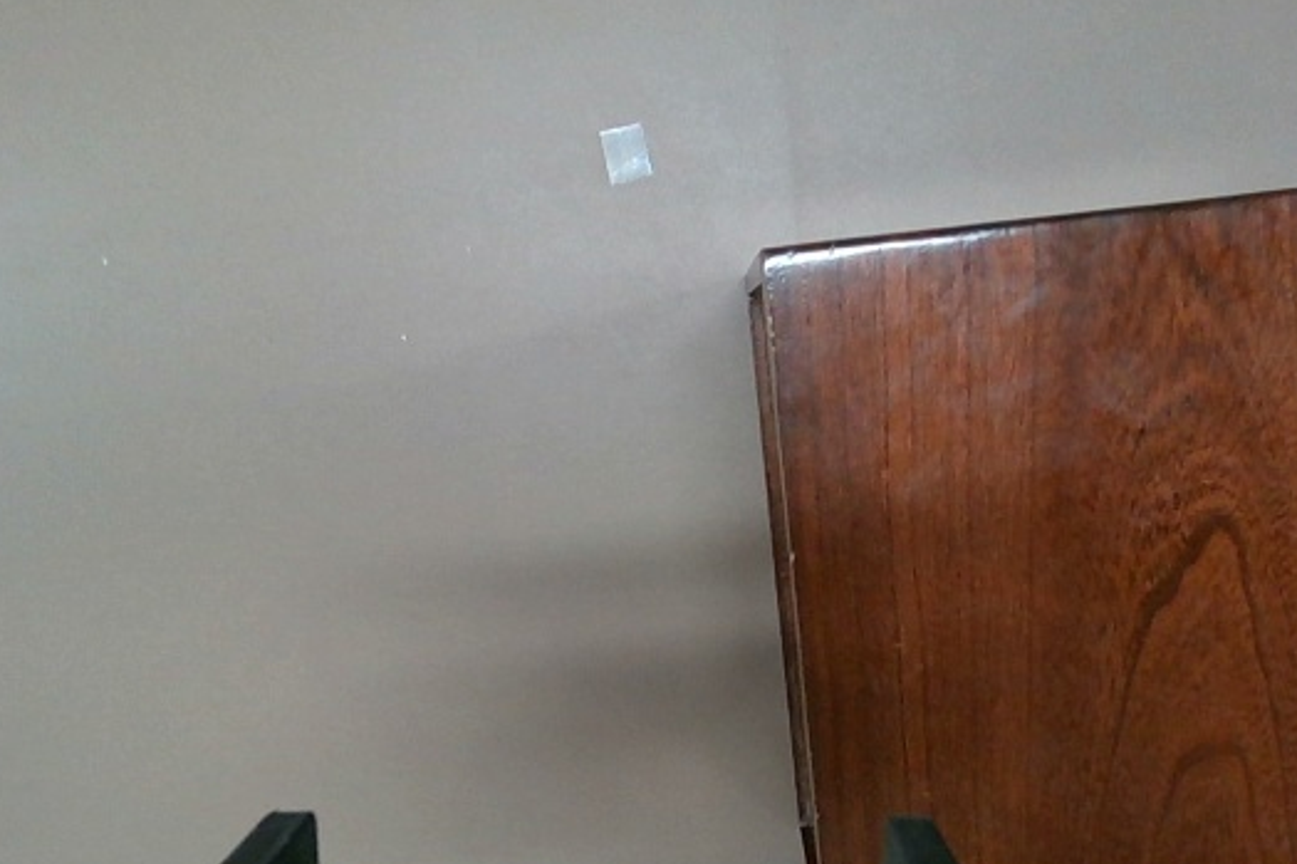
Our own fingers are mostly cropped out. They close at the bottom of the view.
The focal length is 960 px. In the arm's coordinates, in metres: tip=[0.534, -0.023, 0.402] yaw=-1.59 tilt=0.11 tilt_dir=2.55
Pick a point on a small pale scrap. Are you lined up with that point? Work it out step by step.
Small pale scrap: at (624, 149)
Spot straight below the gripper: (687, 458)
Error right in the picture ≈ -0.032 m
Error up in the picture ≈ 0.175 m
Picture right, in the arm's axes = (cos(yaw), sin(yaw)) = (cos(-1.59), sin(-1.59)) = (-0.019, -1.000)
Picture up, in the arm's axes = (-sin(yaw), cos(yaw)) = (1.000, -0.019)
Move = error right * picture right + error up * picture up = -0.032 * (-0.019, -1.000) + 0.175 * (1.000, -0.019) = (0.176, 0.029) m
Goal = tip + move = (0.534, -0.023) + (0.176, 0.029) = (0.710, 0.006) m
Distance to move = sqrt(0.176^2 + 0.029^2) = 0.178 m
Lined up (within 0.02 m)? 0.178 >= 0.02, so no
